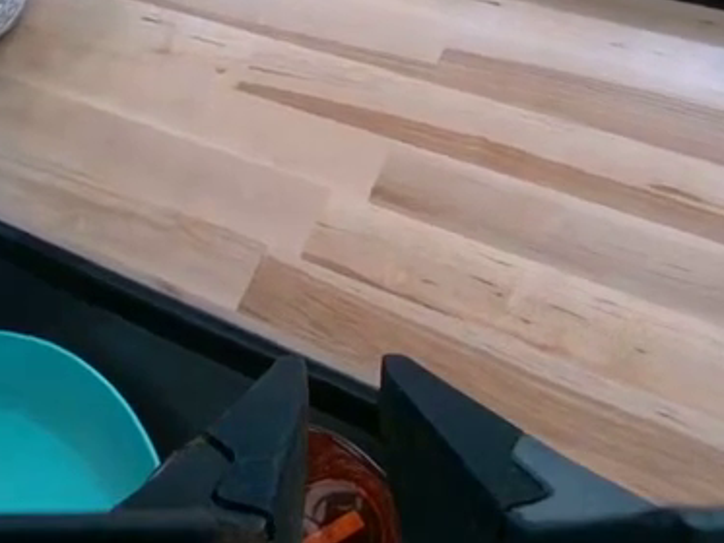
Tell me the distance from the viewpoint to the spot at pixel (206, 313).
0.365 m

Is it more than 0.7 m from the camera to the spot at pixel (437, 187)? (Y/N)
N

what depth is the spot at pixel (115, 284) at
0.355 m

